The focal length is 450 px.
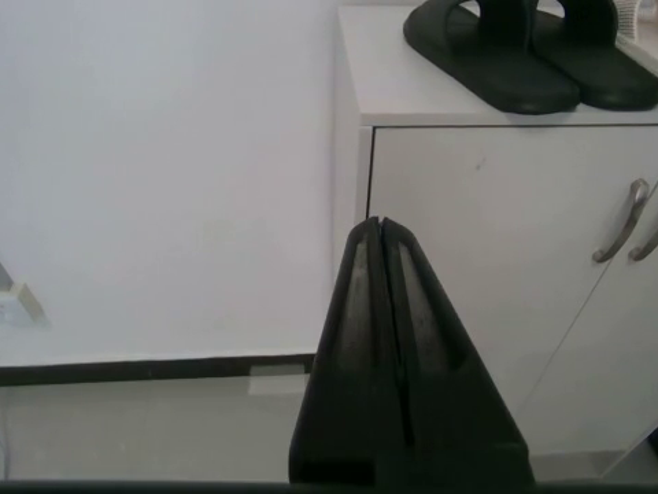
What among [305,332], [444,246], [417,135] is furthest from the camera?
[305,332]

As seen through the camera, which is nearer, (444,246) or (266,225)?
(444,246)

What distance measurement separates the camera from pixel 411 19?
0.36 m

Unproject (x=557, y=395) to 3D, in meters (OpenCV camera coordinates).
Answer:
(0.297, 0.193, 0.567)

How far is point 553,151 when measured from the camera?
0.999 ft

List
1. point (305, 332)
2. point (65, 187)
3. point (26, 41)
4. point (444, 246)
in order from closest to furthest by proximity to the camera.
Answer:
point (444, 246)
point (26, 41)
point (65, 187)
point (305, 332)

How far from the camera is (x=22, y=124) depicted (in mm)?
550

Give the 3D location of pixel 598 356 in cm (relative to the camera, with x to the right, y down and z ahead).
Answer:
(31.2, 12.6, 50.3)

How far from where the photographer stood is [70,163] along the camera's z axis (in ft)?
1.93

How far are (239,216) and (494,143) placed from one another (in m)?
0.43

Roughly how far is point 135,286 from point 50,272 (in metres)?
0.12

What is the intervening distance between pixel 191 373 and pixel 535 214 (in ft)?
2.50

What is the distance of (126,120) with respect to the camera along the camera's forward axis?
1.812 ft

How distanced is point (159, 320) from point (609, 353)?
694 mm

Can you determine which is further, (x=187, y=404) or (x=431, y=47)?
(x=187, y=404)

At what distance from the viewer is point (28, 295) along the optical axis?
2.409 ft

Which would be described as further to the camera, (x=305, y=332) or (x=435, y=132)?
(x=305, y=332)

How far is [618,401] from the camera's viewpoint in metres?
0.59

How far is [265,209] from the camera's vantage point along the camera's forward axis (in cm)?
65.1

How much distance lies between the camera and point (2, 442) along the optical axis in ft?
2.73

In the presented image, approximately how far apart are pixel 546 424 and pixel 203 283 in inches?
22.34

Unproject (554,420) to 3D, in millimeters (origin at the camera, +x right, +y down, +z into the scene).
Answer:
(319, 245, 616)

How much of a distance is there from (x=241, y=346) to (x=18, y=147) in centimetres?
48.9
